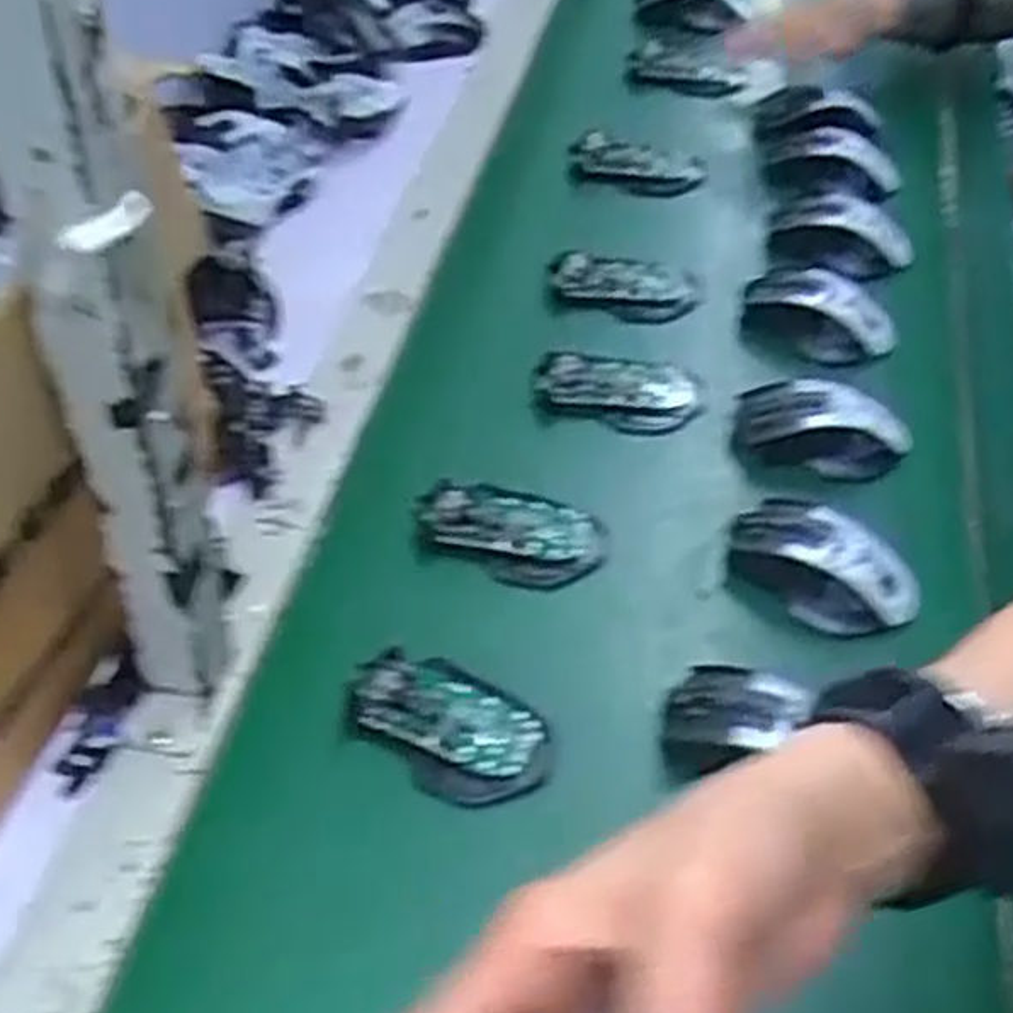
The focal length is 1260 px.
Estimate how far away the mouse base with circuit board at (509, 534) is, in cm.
78.0
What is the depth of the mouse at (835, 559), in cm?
75.3
